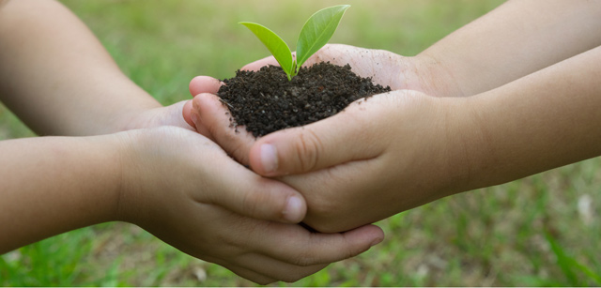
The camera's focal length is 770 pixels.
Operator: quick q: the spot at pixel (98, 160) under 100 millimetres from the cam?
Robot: No.
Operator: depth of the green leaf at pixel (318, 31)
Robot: About 382 millimetres.
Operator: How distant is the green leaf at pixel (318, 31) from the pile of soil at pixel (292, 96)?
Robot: About 40 millimetres.
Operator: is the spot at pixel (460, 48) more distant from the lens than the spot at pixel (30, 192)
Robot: Yes.
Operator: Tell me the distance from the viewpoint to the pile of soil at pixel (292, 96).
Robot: About 364 millimetres.
